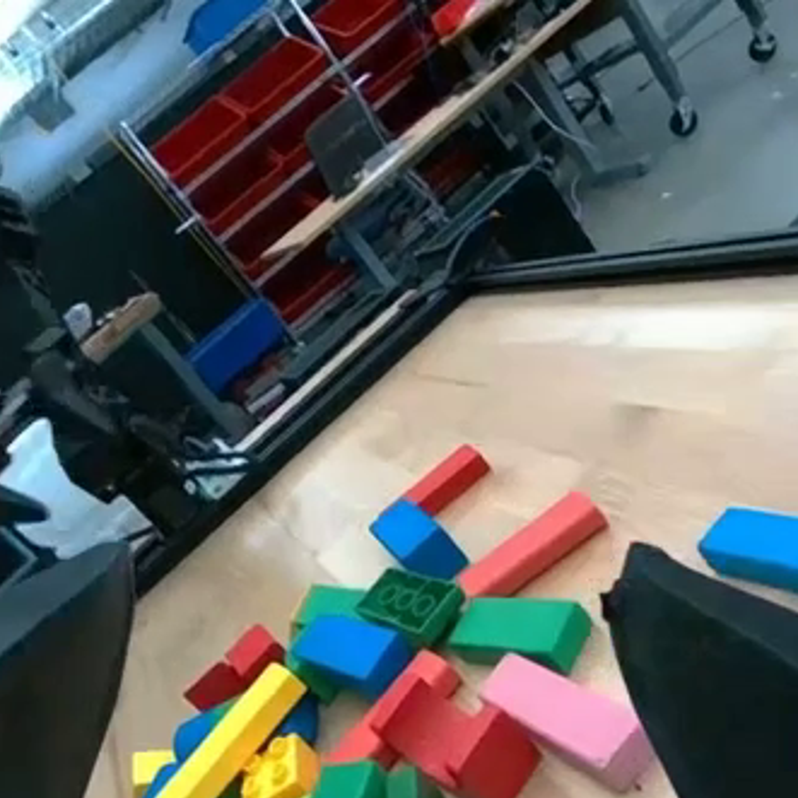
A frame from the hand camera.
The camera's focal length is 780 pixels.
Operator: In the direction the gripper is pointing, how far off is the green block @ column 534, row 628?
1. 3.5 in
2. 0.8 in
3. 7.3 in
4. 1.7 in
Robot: 3
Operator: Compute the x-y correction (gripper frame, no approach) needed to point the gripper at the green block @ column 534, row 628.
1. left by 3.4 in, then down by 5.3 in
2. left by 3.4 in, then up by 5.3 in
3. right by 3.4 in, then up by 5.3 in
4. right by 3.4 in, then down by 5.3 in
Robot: 4
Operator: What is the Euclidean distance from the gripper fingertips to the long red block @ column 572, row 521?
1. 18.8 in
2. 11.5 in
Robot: 2
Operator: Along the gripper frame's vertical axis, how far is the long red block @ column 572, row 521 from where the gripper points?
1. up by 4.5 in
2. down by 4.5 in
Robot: 2
